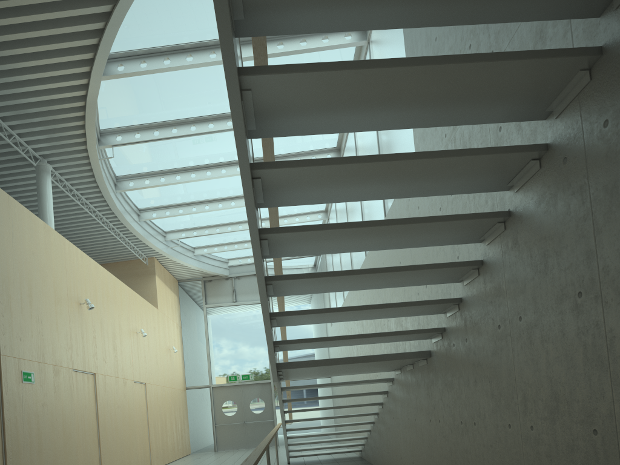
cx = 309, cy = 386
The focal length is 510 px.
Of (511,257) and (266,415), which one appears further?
(266,415)

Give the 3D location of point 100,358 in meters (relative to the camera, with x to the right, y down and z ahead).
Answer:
(-3.73, -0.49, 9.14)

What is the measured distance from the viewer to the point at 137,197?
433 inches

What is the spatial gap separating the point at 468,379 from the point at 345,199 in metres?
1.80

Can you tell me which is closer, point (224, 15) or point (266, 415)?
point (224, 15)

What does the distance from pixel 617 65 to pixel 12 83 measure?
677cm

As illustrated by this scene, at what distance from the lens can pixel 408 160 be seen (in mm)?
2595

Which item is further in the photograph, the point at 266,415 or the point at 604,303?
the point at 266,415

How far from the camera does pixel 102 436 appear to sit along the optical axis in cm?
894

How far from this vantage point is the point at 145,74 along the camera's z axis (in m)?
6.73

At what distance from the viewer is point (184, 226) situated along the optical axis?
13.2 m

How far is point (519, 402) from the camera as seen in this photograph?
319 cm

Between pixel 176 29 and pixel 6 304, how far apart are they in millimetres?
3950

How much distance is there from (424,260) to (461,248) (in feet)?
3.41

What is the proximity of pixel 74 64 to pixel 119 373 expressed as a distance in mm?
5507

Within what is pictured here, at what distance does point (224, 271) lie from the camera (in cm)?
1670

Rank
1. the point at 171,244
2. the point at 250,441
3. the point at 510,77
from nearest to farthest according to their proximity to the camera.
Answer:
the point at 510,77
the point at 171,244
the point at 250,441

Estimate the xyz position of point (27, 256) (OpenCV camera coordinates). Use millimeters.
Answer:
(-3732, -1718, 6796)

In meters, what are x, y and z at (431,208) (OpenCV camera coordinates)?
(1.09, -1.60, 4.62)

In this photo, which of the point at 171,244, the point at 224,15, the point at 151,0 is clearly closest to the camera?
the point at 224,15

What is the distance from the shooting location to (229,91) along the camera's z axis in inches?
81.7

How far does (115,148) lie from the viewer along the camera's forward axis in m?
8.88

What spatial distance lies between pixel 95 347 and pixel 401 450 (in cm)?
562
